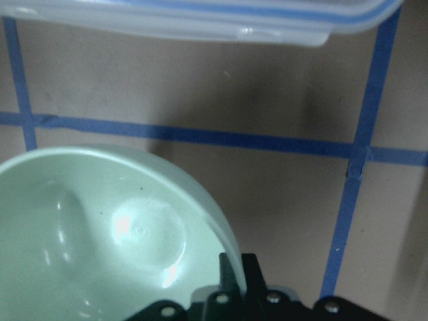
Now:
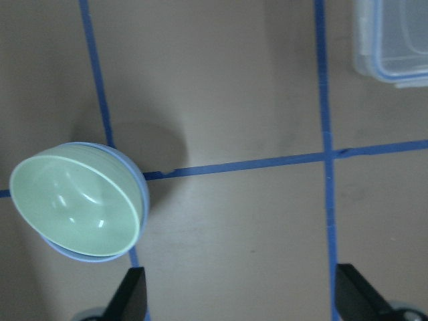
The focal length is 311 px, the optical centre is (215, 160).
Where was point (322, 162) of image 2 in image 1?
[21, 128]
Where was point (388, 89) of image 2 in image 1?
[100, 34]
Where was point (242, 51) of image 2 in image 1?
out of view
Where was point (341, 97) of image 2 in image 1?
[36, 34]
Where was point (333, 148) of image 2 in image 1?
[32, 112]
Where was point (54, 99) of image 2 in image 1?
out of view
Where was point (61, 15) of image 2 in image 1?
out of view
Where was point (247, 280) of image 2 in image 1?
out of view
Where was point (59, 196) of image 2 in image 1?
out of view
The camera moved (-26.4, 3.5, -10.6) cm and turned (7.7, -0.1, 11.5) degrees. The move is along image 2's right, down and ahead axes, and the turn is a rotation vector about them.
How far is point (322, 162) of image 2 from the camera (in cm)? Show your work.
Match in image 1: (21, 128)
Lens distortion: small
With the camera's turn undone = (21, 128) rotated by (-7.7, 0.1, -11.5) degrees = (23, 209)
Shift in x = 23 - 322 = -299 px
Pixels from centre = 23 - 215 = -192 px
Depth = (focal length * move right - pixels from centre * move ahead) / shift = (311 * (-26.4) - (-192) * (-10.6)) / (-299) = (-8210.4 - 2035.2) / (-299) = -10245.6 / (-299) = 34.3 cm
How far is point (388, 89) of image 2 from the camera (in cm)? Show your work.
Match in image 1: (100, 34)
Lens distortion: small
With the camera's turn undone = (100, 34) rotated by (-7.7, 0.1, -11.5) degrees = (87, 104)
Shift in x = 87 - 388 = -301 px
Pixels from centre = 87 - 215 = -128 px
Depth = (focal length * move right - pixels from centre * move ahead) / shift = (311 * (-26.4) - (-128) * (-10.6)) / (-301) = (-8210.4 - 1356.8) / (-301) = -9567.2 / (-301) = 31.8 cm
